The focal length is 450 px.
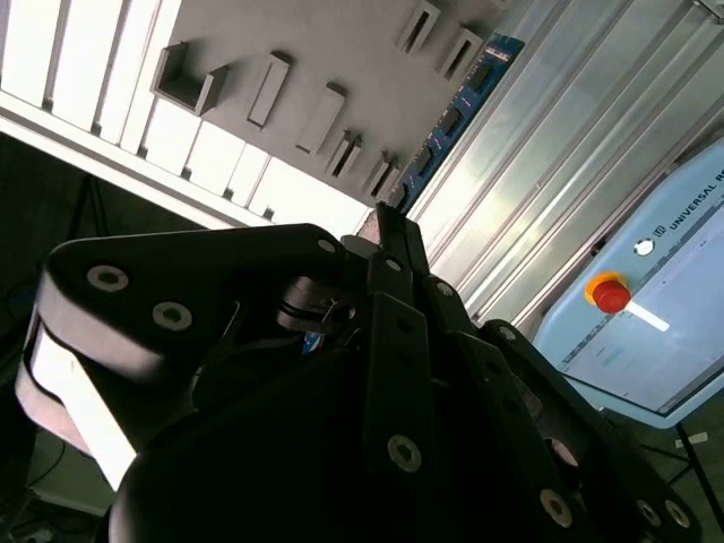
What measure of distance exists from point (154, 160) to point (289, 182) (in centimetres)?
11.9

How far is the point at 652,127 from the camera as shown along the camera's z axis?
368mm

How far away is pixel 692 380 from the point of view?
0.482 meters

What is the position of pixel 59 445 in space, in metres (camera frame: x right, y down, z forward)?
(-1.134, 0.664, 1.666)

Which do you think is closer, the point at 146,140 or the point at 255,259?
the point at 255,259

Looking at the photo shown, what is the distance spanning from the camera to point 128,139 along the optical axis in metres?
0.381

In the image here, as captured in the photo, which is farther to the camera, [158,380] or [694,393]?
[694,393]

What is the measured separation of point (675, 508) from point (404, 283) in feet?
0.237

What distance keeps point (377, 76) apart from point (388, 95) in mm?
17

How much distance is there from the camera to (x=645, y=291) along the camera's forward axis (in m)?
0.413

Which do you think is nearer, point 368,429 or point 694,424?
point 368,429

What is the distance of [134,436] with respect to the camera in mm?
64

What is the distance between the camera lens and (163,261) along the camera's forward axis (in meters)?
0.082

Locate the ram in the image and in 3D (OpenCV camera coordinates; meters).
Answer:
(459, 108), at (0.035, -0.056, 0.157)

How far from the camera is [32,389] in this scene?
8.4 centimetres

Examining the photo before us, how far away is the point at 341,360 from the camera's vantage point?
8.6 centimetres

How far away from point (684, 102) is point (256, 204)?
0.369 metres

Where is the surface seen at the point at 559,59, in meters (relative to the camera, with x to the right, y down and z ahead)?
(0.153, -0.162, 0.342)
